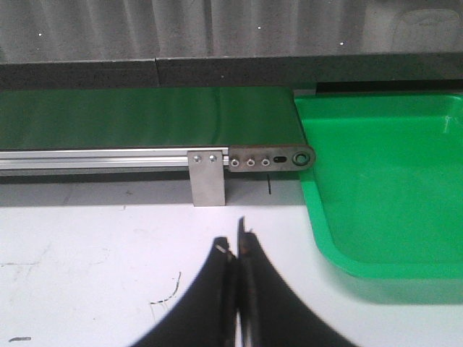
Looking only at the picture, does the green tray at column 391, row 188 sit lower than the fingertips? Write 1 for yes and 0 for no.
0.
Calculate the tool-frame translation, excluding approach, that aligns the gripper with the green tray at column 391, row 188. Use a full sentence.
To center the green tray at column 391, row 188 on the tool axis, the gripper moves 16.9 centimeters to the right and 8.7 centimeters down.
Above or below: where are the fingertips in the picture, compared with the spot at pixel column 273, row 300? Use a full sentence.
The fingertips appear above the spot at pixel column 273, row 300 in the picture.
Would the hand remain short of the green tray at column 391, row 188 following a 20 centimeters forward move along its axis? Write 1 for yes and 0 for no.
1
